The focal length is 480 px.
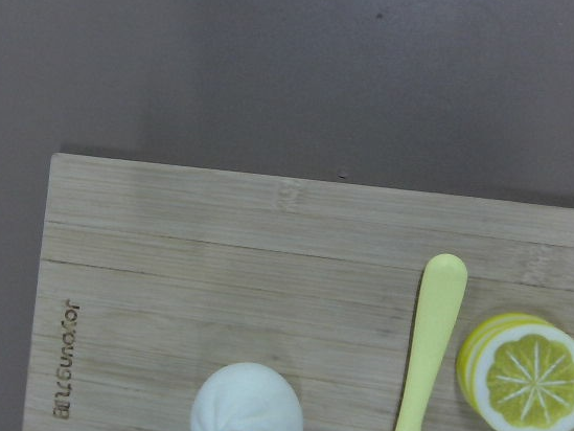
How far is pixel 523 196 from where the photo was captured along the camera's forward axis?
0.275 meters

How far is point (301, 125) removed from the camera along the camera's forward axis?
0.285 m

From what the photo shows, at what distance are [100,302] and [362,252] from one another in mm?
156

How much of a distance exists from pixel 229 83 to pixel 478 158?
0.495ft

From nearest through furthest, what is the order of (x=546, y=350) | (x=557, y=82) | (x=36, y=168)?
(x=546, y=350)
(x=557, y=82)
(x=36, y=168)

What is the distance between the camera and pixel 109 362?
0.936 ft

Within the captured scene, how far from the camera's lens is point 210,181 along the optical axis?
0.277 metres

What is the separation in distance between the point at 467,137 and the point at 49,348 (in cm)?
27.6

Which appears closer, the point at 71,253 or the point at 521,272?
the point at 521,272

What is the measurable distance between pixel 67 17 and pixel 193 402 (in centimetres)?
24.7

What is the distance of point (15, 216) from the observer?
301mm

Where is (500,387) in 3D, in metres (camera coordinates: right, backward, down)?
(0.107, -0.248, 0.086)

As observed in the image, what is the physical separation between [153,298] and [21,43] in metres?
0.182

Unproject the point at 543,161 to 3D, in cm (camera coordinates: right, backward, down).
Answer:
(14.3, -27.4, -3.0)

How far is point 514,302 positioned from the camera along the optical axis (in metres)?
0.261

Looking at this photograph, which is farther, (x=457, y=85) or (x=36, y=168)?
(x=36, y=168)

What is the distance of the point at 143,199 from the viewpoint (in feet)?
0.923

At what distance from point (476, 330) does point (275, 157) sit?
0.145 m

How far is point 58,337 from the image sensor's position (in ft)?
0.946

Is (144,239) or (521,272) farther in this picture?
(144,239)

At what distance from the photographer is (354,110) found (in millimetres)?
282

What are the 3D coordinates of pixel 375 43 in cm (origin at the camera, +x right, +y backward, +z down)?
(5.2, -28.1, -10.0)

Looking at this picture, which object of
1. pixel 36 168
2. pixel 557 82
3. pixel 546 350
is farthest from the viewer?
pixel 36 168
